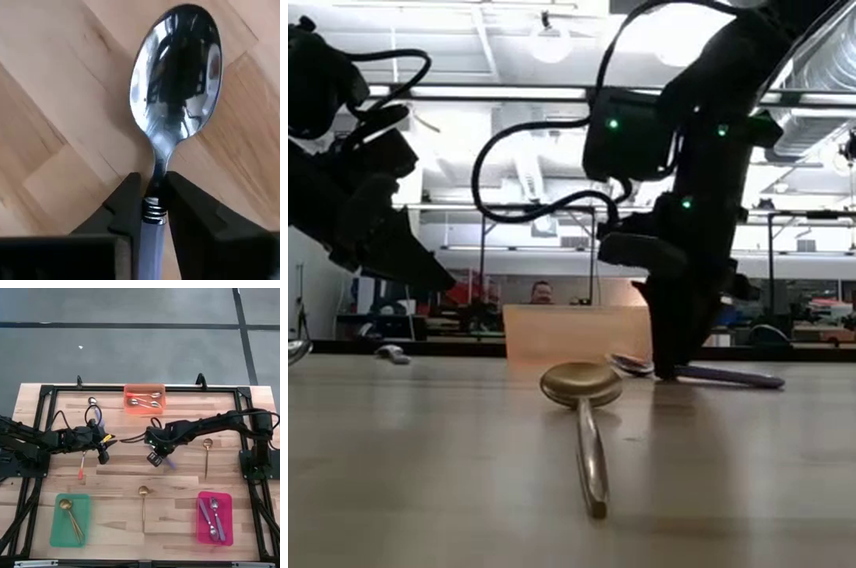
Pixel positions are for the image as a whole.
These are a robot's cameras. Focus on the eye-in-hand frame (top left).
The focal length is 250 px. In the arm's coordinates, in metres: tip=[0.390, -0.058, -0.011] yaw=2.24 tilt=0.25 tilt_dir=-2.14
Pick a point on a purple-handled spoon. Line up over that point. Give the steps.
Purple-handled spoon: pixel (175, 58)
Going straight down, the gripper lands at: (157, 182)
Gap right in the image ≈ 0.005 m
Gap up in the image ≈ 0.050 m
Image right, in the arm's axes = (cos(yaw), sin(yaw)) = (cos(2.24), sin(2.24)) = (-0.620, 0.784)
Image up, in the arm's axes = (-sin(yaw), cos(yaw)) = (-0.784, -0.620)
Move = gap right × image right + gap up × image up = 0.005 × (-0.620, 0.784) + 0.050 × (-0.784, -0.620) = (-0.042, -0.027) m
Target = tip + move = (0.390, -0.058) + (-0.042, -0.027) = (0.348, -0.085) m
Distance to move = √((-0.042)² + (-0.027)²) = 0.050 m
Lined up already (within 0.02 m)? 0.050 ≥ 0.02, so no
